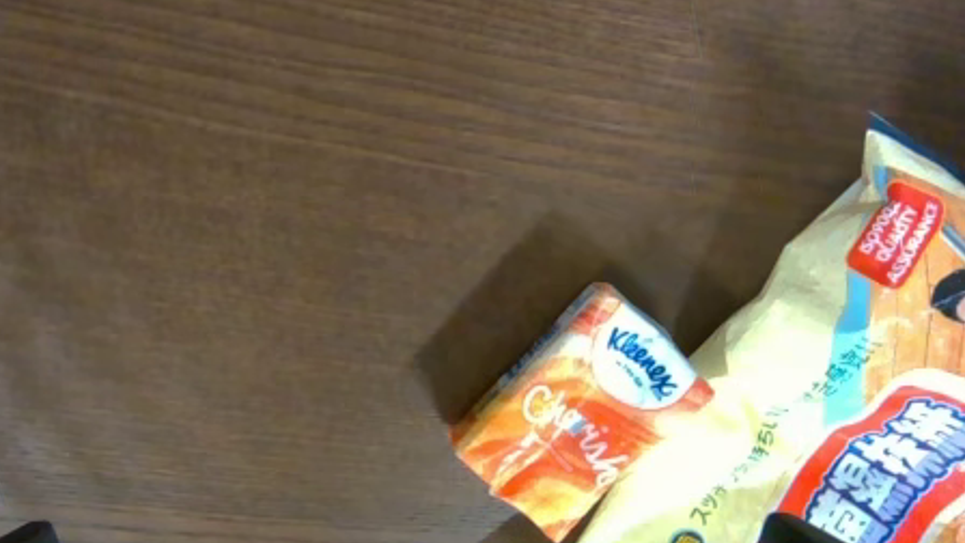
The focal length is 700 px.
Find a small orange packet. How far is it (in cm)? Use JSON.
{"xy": [558, 427], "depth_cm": 22.7}
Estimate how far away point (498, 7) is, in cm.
22.9
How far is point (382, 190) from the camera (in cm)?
24.0
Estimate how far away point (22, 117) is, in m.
0.23
